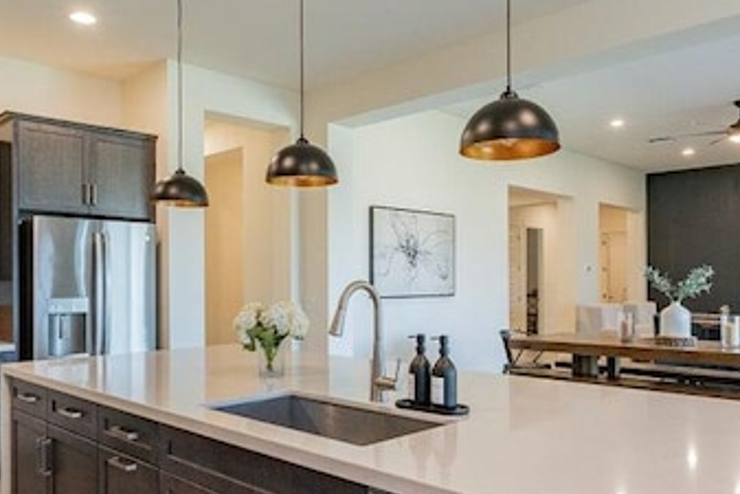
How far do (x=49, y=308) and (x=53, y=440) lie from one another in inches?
73.5

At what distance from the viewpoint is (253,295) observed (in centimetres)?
649

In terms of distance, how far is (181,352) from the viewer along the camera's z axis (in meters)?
3.60

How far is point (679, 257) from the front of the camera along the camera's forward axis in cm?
1121

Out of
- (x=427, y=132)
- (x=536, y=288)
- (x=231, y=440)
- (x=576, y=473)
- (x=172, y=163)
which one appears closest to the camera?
(x=576, y=473)

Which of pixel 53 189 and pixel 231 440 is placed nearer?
pixel 231 440

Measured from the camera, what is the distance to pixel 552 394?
237cm

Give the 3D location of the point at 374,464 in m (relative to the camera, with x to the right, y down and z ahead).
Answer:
(0.01, 0.49, 1.46)

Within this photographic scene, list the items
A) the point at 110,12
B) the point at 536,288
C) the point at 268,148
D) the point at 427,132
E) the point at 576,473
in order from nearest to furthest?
the point at 576,473, the point at 110,12, the point at 268,148, the point at 427,132, the point at 536,288

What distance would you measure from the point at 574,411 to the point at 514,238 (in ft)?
30.7

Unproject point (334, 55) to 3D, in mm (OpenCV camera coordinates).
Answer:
(-272, -1431, 5063)

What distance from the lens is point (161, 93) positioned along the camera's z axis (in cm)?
514

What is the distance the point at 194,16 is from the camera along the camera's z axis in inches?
169

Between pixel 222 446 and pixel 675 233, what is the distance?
35.9ft

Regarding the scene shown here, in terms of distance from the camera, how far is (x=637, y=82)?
6170mm

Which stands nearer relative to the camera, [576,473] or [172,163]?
[576,473]

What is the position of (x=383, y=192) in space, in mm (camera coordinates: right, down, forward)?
(125, -549, 6807)

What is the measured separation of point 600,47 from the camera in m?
4.03

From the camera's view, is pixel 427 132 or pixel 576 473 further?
pixel 427 132

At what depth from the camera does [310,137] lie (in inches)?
237

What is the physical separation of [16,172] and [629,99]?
557 cm

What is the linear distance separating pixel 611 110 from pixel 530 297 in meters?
4.56

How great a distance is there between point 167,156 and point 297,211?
1.33 metres
